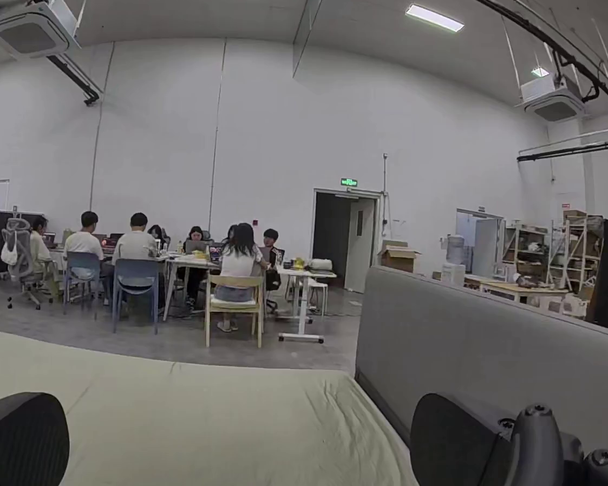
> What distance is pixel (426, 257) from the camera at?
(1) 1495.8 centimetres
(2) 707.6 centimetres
(2) 707.6 centimetres
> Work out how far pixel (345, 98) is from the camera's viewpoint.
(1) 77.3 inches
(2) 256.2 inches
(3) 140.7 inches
(2) 256.2 inches
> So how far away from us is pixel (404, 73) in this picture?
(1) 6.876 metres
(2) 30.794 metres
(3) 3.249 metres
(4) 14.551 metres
(1) 6.876 metres
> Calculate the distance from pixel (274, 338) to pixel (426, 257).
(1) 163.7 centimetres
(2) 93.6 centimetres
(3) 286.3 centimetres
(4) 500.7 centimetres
(4) 500.7 centimetres
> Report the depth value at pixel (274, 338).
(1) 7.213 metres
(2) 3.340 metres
(2) 3.340 metres
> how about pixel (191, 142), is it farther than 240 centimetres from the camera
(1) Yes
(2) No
(1) Yes
